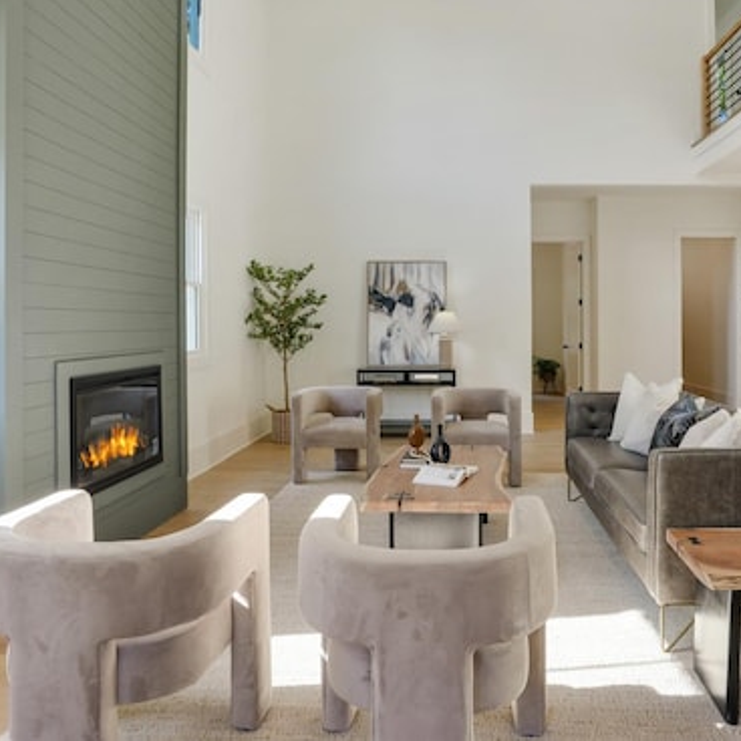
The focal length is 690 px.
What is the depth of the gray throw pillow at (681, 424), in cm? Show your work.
Opposite edges: (651, 450), (709, 399)
True span ≈ 40.9 cm
Span in pixels = √((709 − 651)² + (450 − 399)²) = 77 px
Distance = focal length × true span ÷ span in pixels = 690 × 40.9 ÷ 77 = 366.5 cm
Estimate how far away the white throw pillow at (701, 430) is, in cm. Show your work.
Opposite edges: (682, 448), (724, 408)
True span ≈ 26.6 cm
Span in pixels = √((724 − 682)² + (448 − 408)²) = 58 px
Distance = focal length × true span ÷ span in pixels = 690 × 26.6 ÷ 58 = 316.4 cm
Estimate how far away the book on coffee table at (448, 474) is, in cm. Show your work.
Opposite edges: (415, 473), (471, 477)
True span ≈ 27.4 cm
Span in pixels = √((471 − 415)² + (477 − 473)²) = 56 px
Distance = focal length × true span ÷ span in pixels = 690 × 27.4 ÷ 56 = 337.6 cm
